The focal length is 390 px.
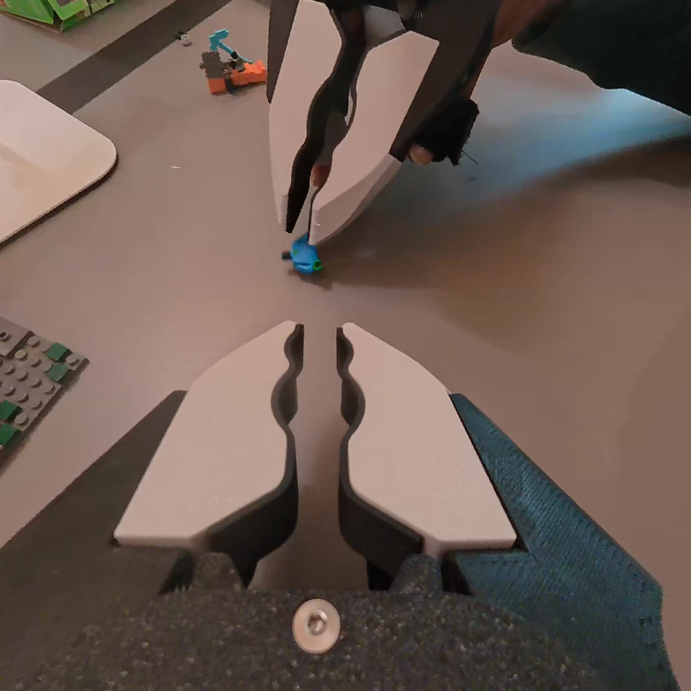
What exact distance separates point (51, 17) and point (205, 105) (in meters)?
0.184

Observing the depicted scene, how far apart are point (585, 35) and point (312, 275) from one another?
0.180 m

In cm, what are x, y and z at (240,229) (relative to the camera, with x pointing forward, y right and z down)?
(22.6, -6.2, -6.8)

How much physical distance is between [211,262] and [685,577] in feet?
0.804

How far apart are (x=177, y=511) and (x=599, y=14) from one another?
271mm

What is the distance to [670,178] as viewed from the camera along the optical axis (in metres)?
0.252

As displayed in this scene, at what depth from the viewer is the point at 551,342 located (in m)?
0.194

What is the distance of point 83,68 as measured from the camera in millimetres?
307

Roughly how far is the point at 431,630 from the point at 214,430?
53 mm

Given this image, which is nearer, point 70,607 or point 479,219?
point 70,607

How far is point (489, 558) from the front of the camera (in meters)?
0.062

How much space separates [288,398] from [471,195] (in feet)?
0.648

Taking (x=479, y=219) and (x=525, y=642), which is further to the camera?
(x=479, y=219)

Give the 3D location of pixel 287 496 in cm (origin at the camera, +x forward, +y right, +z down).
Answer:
(7.1, -1.1, 2.8)

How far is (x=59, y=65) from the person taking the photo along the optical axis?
0.309 meters

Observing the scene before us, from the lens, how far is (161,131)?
0.270 meters

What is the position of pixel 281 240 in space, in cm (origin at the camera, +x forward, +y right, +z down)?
(22.3, -3.8, -6.0)

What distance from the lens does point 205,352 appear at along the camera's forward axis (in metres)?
0.186

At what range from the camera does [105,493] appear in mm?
66

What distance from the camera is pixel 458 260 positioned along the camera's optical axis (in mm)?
218
